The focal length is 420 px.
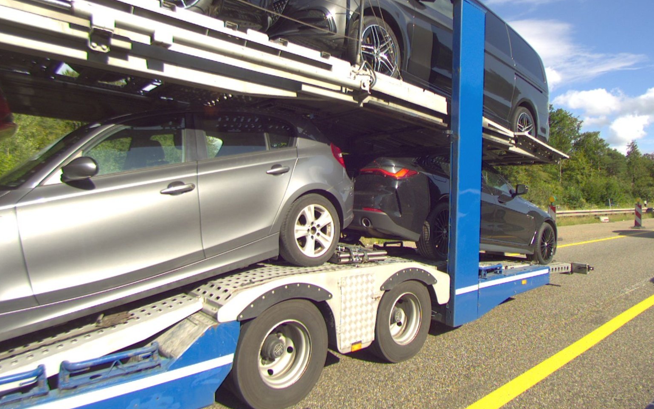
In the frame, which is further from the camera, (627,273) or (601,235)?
(601,235)

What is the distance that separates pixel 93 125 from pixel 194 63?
6.86 feet

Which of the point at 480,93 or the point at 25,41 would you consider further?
the point at 480,93

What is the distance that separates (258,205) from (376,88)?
4.47ft

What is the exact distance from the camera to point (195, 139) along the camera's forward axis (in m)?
2.85

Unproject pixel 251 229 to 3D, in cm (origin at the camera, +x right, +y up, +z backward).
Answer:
(-58, -19, -321)

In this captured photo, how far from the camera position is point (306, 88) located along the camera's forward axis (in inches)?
129

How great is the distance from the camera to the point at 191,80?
2.70 m

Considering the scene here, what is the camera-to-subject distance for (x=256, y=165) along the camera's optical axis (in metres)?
3.22

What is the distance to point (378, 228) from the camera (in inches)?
178

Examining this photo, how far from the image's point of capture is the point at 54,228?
240cm

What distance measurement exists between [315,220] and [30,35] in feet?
7.70

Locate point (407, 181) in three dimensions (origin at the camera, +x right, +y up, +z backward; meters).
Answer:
(0.87, 0.23, -4.54)

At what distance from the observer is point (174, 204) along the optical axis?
2.81 metres

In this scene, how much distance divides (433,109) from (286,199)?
195 cm

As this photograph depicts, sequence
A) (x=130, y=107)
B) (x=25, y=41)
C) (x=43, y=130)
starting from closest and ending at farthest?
(x=25, y=41) → (x=43, y=130) → (x=130, y=107)

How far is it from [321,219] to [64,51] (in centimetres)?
220

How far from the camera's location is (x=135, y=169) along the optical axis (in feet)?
7.97

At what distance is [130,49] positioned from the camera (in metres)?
2.36

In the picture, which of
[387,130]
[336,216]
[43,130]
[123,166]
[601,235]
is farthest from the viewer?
[601,235]

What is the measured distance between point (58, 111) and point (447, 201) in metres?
4.10

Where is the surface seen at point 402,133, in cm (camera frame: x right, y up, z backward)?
(112, 101, -620)

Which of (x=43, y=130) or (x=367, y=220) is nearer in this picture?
(x=43, y=130)
